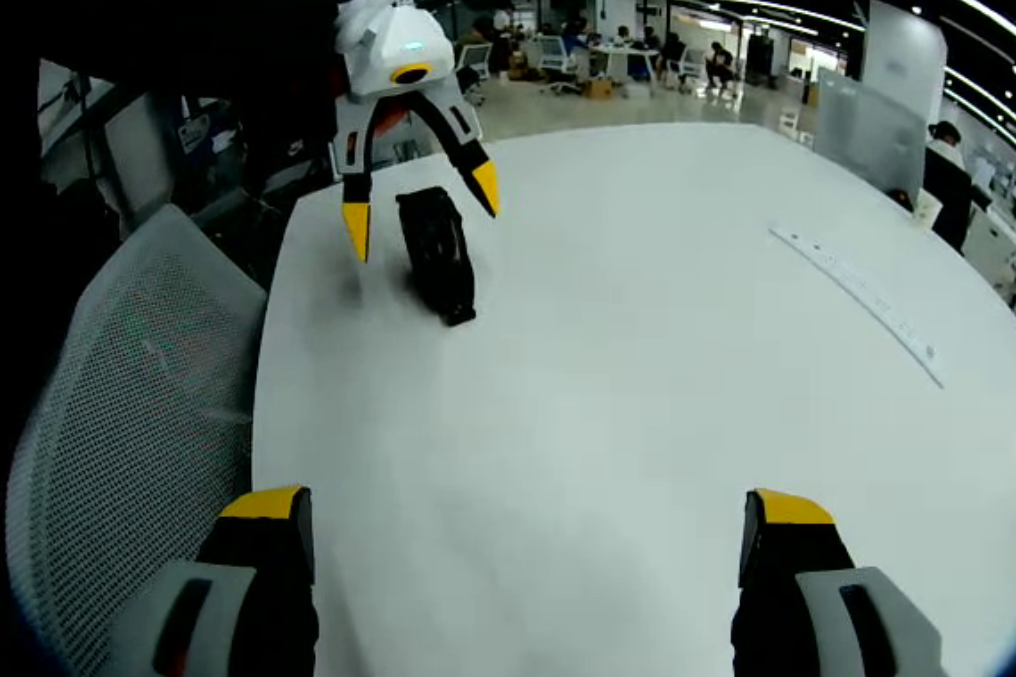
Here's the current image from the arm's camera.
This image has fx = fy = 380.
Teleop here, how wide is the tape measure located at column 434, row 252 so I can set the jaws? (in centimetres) 4.7 cm
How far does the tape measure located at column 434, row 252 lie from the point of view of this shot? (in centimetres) The tape measure located at column 434, row 252 sits about 27.9 cm away.
